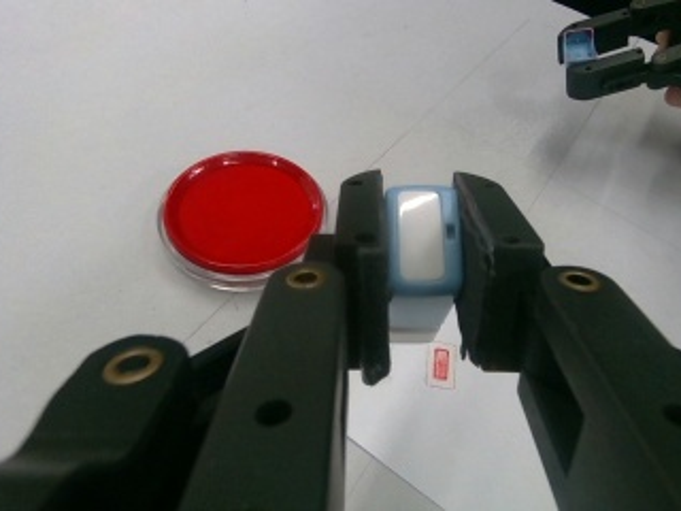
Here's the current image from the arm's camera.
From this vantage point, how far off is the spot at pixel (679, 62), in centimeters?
approx. 22.6 cm

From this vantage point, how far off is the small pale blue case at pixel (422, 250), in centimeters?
approx. 10.1 cm

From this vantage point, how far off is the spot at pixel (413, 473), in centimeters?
approx. 17.6 cm

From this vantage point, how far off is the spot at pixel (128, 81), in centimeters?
approx. 29.6 cm

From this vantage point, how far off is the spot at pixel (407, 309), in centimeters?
approx. 10.6 cm

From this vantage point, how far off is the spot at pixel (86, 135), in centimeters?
approx. 26.5 cm

